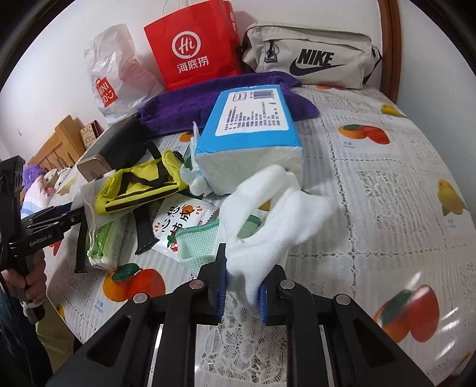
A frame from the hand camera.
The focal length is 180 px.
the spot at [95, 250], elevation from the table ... 0.023 metres
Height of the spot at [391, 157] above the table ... 0.000 metres
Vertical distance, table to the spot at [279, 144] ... 0.053 metres
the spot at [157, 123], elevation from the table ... 0.034 metres
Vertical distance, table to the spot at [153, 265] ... 0.000 metres
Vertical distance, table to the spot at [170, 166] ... 0.032 metres
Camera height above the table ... 0.133 metres
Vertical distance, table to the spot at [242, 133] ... 0.057 metres
